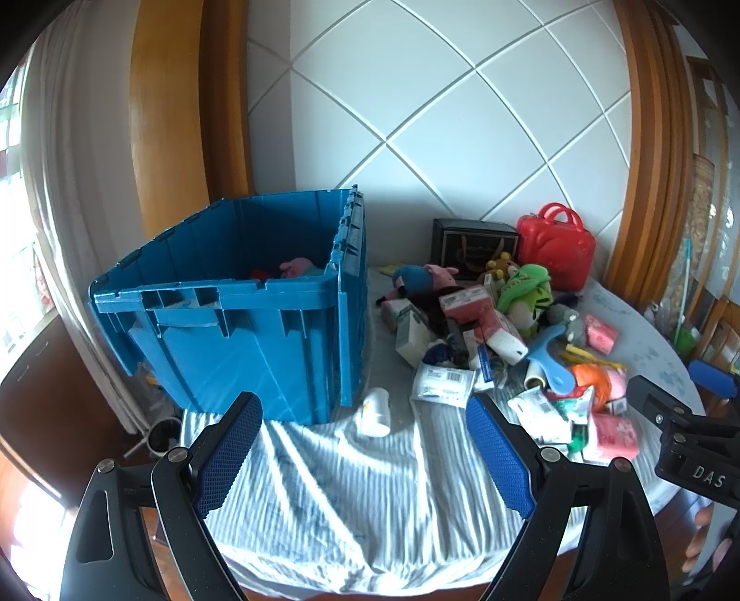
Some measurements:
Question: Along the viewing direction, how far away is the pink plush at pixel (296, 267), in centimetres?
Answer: It's 79.1 centimetres away.

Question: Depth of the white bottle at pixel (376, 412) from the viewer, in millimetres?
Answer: Looks like 439 millimetres.

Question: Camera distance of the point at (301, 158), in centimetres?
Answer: Depth: 80.7 centimetres.

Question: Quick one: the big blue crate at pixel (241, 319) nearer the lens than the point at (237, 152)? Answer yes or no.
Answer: Yes.

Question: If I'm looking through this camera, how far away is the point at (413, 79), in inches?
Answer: Depth: 25.7 inches.

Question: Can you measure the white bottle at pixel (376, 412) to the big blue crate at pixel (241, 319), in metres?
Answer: 0.255 metres

